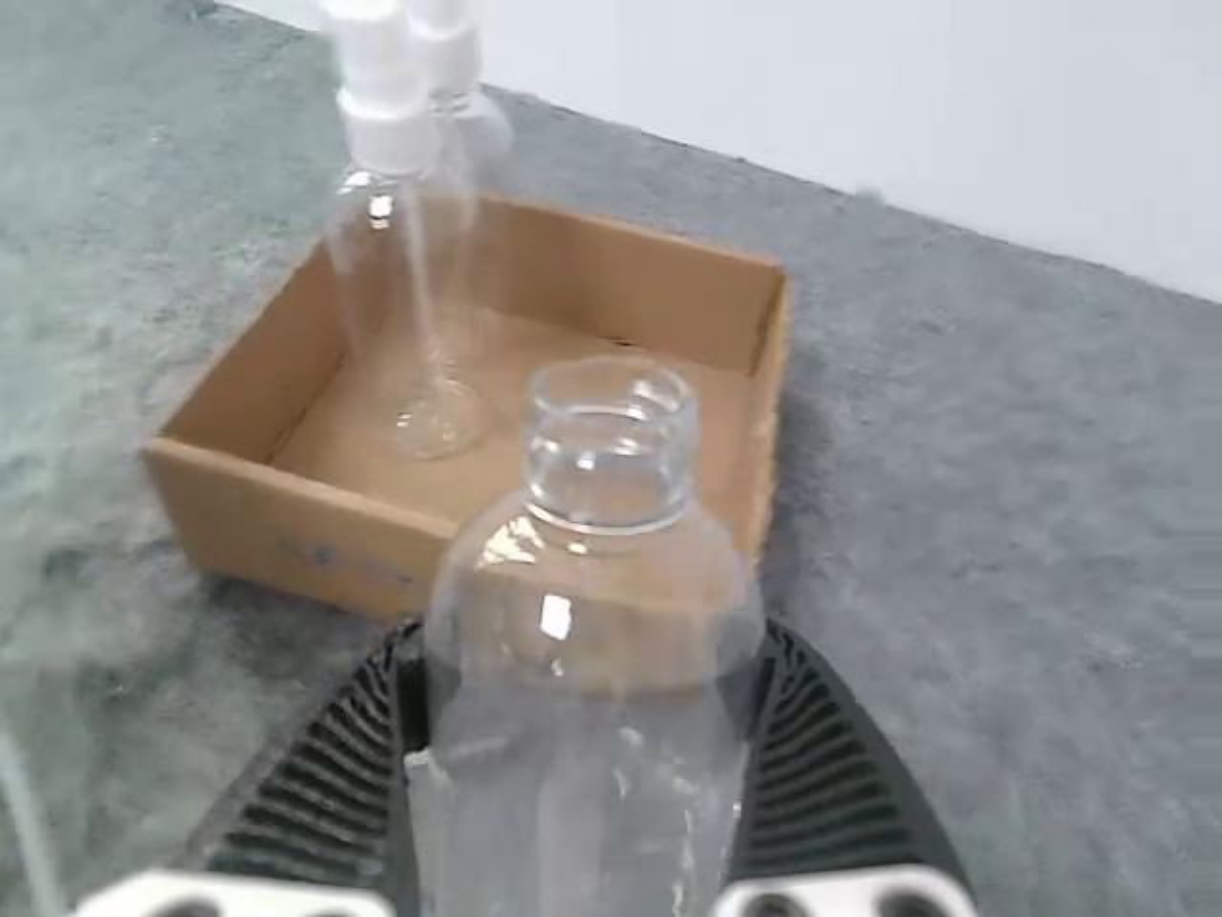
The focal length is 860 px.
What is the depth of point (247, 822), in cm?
8.2
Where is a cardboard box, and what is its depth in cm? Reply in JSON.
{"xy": [287, 488], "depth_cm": 21.2}
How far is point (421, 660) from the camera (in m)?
0.115
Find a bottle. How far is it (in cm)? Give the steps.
Position in the image: (596, 619)
Opposite edges: (424, 637), (762, 637)
Size in the image = 762 - 424 = 338 px
Actual size ~ 4.4 cm
Distance = focal length * actual size / size in the image = 860 * 4.4 / 338 = 11.2 cm
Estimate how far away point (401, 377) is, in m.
0.286
